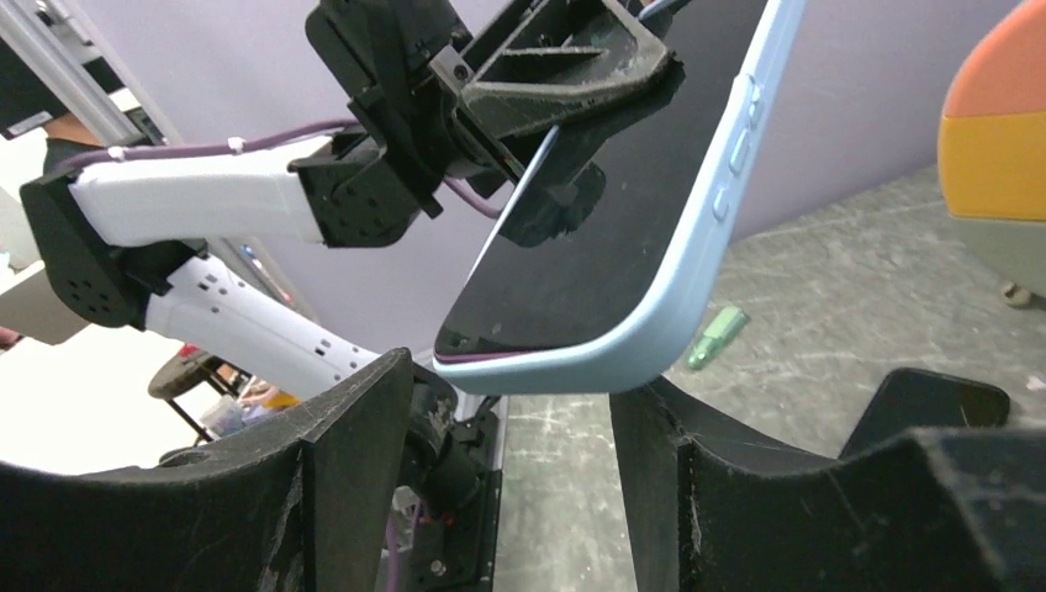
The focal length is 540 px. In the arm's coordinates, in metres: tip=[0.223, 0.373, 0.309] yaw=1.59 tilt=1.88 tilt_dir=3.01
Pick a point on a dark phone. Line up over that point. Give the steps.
Dark phone: pixel (924, 400)
Going straight down, the gripper lands: below the image
Gap right in the image ≈ 0.190 m
Gap up in the image ≈ 0.180 m
Image right, in the arm's axes = (cos(yaw), sin(yaw)) = (cos(1.59), sin(1.59)) = (-0.019, 1.000)
Image up, in the arm's axes = (-sin(yaw), cos(yaw)) = (-1.000, -0.019)
Move = gap right · image right + gap up · image up = 0.190 · (-0.019, 1.000) + 0.180 · (-1.000, -0.019) = (-0.184, 0.187) m
New position = tip + move = (0.223, 0.373) + (-0.184, 0.187) = (0.039, 0.560) m
Length of the move = √((-0.184)² + 0.187²) = 0.262 m
Lined up to begin with (within 0.02 m)? 0.262 ≥ 0.02, so no
